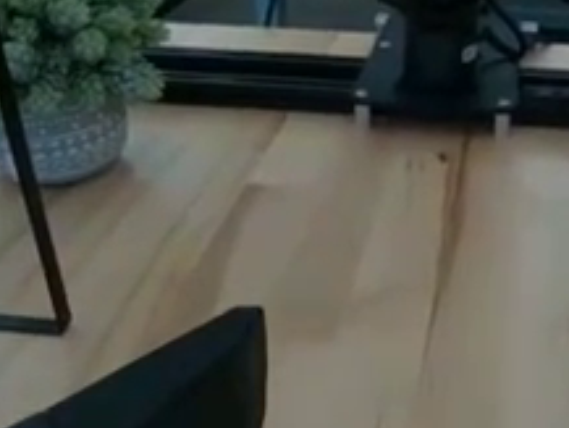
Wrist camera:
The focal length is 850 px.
Which is closer to the camera if you compare point x=211, y=277 and point x=336, y=17? point x=211, y=277
For this image, determine the depth of point x=483, y=405. ~389 mm
Can you estimate how far point x=449, y=116 is from point x=533, y=211? ~128 mm
